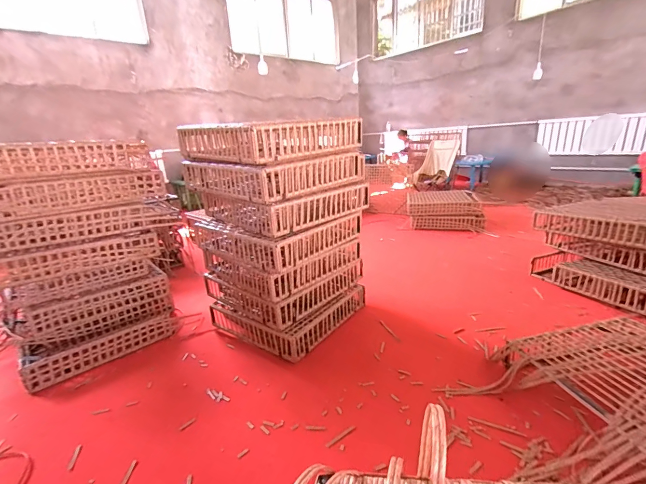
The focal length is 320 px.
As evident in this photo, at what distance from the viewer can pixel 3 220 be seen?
1.401 metres

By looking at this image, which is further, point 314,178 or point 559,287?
point 559,287

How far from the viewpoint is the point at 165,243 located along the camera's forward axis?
8.554 ft

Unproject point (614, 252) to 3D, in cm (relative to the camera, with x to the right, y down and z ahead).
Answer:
(174.1, 6.4, 194.1)

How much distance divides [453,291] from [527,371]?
895mm

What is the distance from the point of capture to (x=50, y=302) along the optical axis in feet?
5.599

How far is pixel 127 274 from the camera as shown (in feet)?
5.962

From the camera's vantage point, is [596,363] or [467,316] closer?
[596,363]

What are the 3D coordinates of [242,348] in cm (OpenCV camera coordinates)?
(-39.8, 52.5, 160.3)

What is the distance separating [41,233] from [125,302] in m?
0.516

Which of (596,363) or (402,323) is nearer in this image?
(596,363)

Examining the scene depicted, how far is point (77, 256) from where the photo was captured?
1.566 meters

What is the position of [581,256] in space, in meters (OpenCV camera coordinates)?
(1.734, 0.095, 2.178)

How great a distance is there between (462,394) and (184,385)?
115.7 centimetres

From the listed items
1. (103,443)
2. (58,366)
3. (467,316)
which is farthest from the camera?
(467,316)

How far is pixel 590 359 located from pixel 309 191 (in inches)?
50.89

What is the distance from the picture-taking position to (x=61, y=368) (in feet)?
4.903

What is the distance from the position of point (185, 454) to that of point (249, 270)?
0.726 metres

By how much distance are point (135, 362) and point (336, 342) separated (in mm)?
966

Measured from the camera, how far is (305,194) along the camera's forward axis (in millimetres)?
1388

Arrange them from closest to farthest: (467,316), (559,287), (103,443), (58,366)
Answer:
(103,443) → (58,366) → (467,316) → (559,287)

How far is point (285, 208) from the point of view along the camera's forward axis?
131.4 centimetres

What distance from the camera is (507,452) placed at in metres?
1.052
